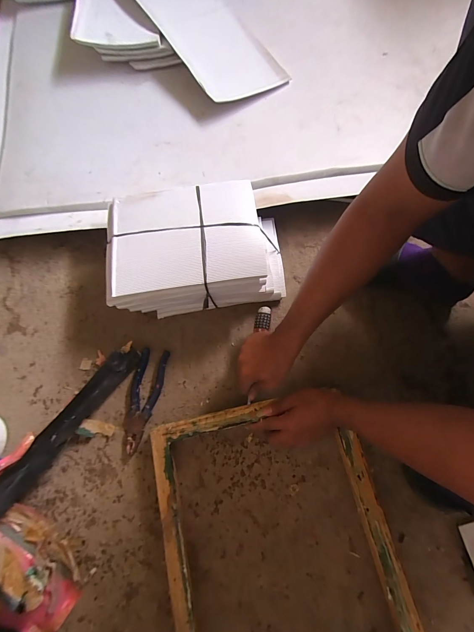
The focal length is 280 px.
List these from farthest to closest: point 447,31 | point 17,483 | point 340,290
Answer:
1. point 447,31
2. point 17,483
3. point 340,290

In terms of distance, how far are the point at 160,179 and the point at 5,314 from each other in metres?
0.437

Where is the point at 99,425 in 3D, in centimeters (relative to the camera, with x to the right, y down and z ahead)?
(-25.9, 20.8, 52.4)

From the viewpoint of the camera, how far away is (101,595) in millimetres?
435

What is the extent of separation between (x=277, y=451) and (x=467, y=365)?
1.333 feet

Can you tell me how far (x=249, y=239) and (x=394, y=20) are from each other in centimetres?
75.6

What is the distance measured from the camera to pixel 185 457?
506 mm

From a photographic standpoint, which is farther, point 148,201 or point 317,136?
point 317,136

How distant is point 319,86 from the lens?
27.10 inches

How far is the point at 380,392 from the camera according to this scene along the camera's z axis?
0.533 meters

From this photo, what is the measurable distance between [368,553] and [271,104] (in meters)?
0.923

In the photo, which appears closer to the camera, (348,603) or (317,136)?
(348,603)

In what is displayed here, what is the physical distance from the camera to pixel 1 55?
74.3cm

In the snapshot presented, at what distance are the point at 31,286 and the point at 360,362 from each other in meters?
0.714

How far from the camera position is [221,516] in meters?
0.476

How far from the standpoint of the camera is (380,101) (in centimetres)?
66.5

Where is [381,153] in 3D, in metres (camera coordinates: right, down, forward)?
(0.308, -0.345, 0.604)

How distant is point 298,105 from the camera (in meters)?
0.665

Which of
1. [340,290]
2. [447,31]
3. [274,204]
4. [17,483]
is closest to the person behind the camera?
[340,290]

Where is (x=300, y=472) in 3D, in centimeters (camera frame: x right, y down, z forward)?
(11.5, 28.4, 49.8)

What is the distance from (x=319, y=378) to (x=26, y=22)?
1.182 meters

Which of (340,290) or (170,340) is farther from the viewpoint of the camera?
(170,340)

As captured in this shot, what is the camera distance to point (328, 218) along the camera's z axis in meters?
0.619
